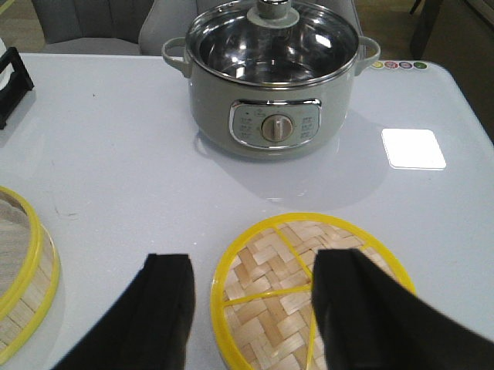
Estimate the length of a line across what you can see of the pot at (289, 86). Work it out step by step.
True size ~ 25.2 cm
Edge pixels: (188, 32), (345, 116)
Size in pixels = sqrt((345 - 188)**2 + (116 - 32)**2) = 178 px
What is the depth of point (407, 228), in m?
0.491
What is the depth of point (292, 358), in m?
0.359
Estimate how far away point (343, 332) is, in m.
0.081
